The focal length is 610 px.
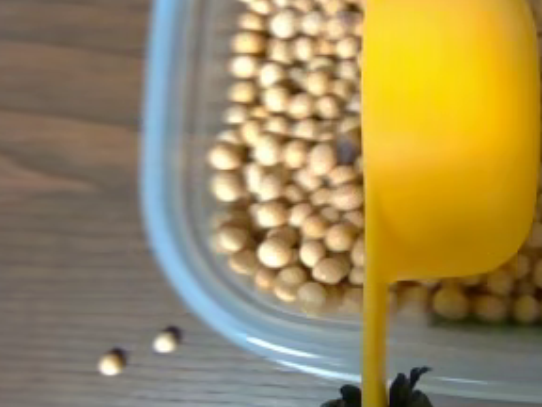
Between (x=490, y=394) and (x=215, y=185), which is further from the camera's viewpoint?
(x=215, y=185)

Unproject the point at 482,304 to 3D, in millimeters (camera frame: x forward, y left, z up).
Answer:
(131, -47, -22)

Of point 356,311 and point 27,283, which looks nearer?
point 356,311

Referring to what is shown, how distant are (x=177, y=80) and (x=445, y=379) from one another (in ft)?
0.280

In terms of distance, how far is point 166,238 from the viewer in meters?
0.131

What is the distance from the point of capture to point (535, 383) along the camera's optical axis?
114 millimetres

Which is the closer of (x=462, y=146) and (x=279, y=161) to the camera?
(x=462, y=146)

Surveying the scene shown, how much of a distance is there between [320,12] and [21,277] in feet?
0.460

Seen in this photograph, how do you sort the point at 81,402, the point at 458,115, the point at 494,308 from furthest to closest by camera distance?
the point at 81,402 → the point at 494,308 → the point at 458,115

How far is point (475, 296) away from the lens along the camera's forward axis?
0.132m

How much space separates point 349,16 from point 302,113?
26 mm

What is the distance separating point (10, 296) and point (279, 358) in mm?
133

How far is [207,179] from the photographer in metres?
0.141

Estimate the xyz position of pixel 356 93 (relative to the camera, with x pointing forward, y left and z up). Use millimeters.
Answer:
(145, -21, 26)

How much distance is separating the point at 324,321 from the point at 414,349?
2.0 cm

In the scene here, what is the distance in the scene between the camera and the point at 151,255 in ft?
0.693

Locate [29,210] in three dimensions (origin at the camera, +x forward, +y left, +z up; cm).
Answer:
(22.3, 8.1, -0.3)

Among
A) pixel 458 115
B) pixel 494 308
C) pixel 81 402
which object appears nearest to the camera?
pixel 458 115

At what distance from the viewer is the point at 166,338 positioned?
206 millimetres

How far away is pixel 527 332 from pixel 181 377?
120 mm

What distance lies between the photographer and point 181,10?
0.453 ft

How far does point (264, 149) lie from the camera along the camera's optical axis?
145 millimetres

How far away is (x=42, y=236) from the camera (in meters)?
0.221
